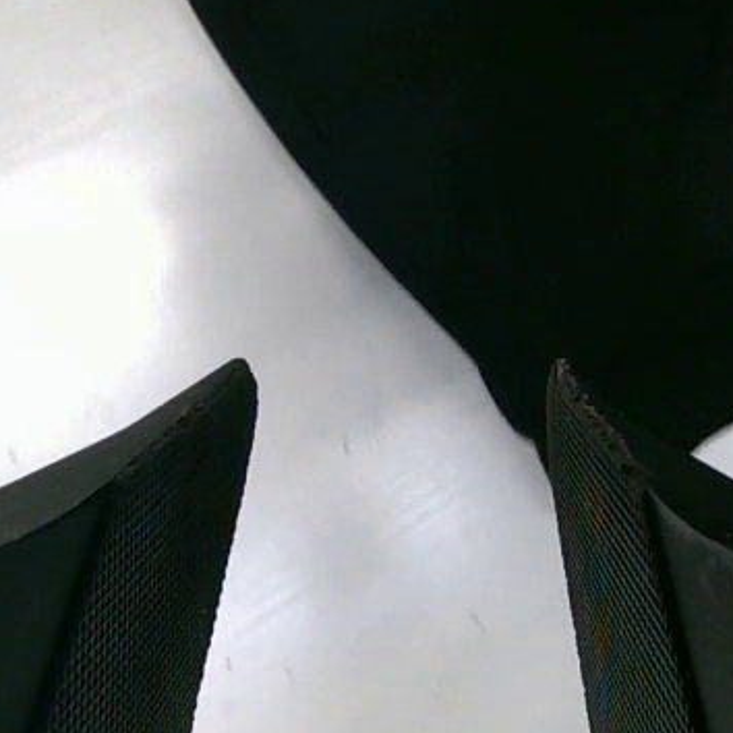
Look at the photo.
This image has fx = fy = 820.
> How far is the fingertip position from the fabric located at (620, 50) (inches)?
9.7
